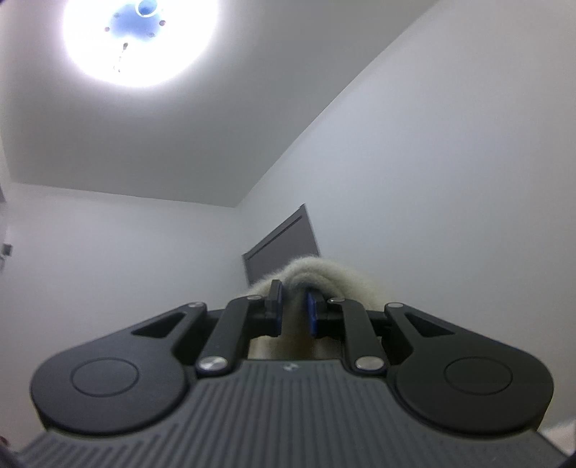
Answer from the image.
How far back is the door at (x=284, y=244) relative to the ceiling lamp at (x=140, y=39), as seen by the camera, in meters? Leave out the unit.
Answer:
1.14
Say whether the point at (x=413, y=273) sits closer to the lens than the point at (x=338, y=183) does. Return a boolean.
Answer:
True
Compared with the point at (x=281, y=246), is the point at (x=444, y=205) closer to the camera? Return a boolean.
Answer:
True
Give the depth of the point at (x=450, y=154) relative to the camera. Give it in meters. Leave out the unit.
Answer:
1.09
